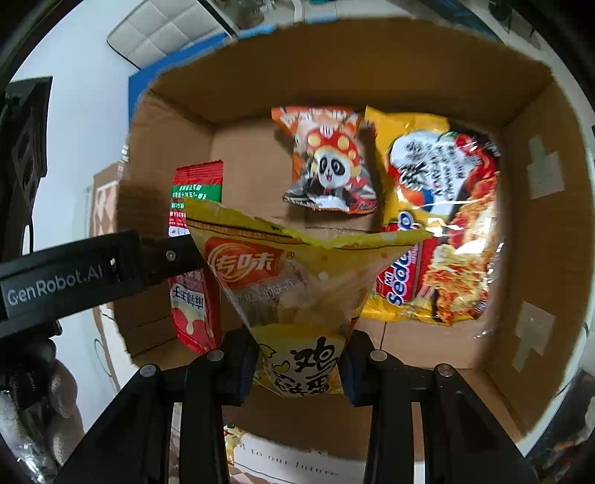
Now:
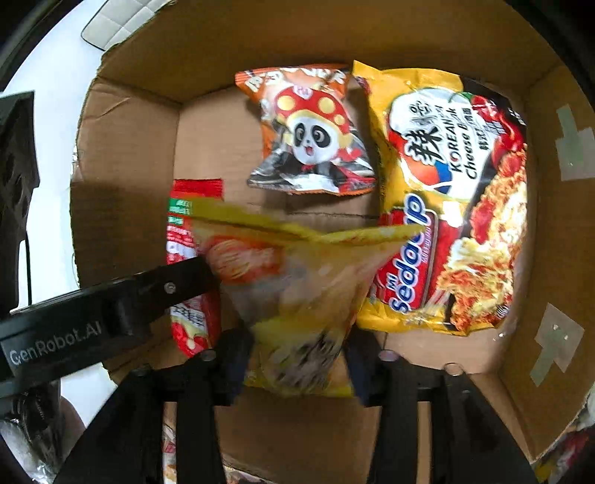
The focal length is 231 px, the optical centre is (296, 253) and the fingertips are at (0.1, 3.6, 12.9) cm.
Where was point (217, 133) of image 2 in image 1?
[250, 154]
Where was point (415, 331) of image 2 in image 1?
[407, 324]
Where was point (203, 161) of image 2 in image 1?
[235, 176]
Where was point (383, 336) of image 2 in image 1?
[381, 327]
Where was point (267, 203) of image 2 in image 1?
[288, 217]
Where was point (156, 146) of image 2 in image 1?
[193, 159]
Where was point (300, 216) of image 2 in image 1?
[316, 230]
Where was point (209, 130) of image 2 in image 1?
[242, 151]
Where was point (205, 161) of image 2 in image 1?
[237, 177]
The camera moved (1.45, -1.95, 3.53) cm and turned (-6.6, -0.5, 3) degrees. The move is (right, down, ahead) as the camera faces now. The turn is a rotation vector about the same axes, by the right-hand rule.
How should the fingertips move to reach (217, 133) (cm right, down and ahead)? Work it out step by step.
Match in image 1: (250, 154)
Lens distortion: too large to triangulate
Estimated depth: about 15.6 cm
Right of the camera: about -6.2 cm
Down from the camera: about -9.4 cm
From the fingertips = (right, down, depth) - fingertips = (-6.2, -9.4, 15.6) - (0.1, 3.6, 12.9) = (-6.3, -13.0, 2.7) cm
Is that point where the fingertips would close? no
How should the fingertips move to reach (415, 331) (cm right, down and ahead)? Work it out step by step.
Match in image 1: (407, 324)
Lens distortion: large, but it mostly cancels out here
With the camera's turn undone = (407, 324) rotated by (6.6, 0.5, -3) degrees = (409, 290)
Disparity in y = 290 - 331 = -41 px
Pixels from centre = 290 - 253 = 37 px
Depth = (focal length * move down - pixels from centre * move ahead) / disparity = (231 * (-1.95) - 37 * 3.53) / (-41) = (-450.45 - 130.61) / (-41) = -581.06 / (-41) = 14.2 cm
Right of the camera: about 8.4 cm
Down from the camera: about 5.5 cm
From the fingertips = (right, down, depth) - fingertips = (8.4, 5.5, 14.2) - (0.1, 3.6, 12.9) = (8.3, 1.9, 1.3) cm
Is that point where the fingertips would close? no
